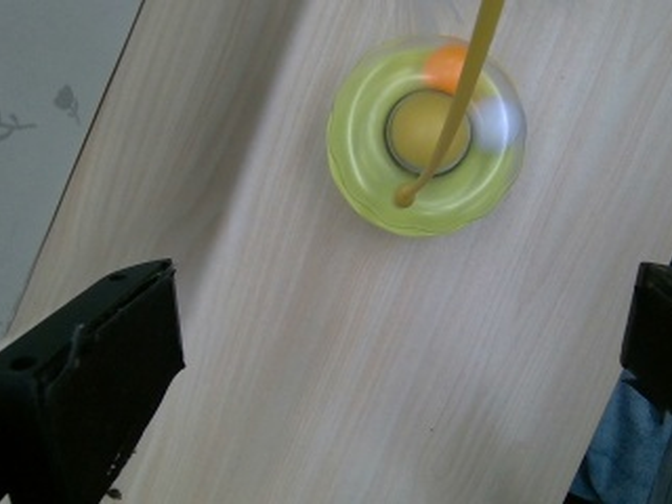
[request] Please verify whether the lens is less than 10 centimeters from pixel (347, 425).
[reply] no
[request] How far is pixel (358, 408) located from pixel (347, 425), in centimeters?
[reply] 1.1 centimeters
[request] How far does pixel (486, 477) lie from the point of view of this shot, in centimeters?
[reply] 25.1 centimeters
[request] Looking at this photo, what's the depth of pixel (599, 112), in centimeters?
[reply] 23.9 centimeters
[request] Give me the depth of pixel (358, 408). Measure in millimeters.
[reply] 253 millimeters
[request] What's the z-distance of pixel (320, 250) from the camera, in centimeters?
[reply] 25.0 centimeters
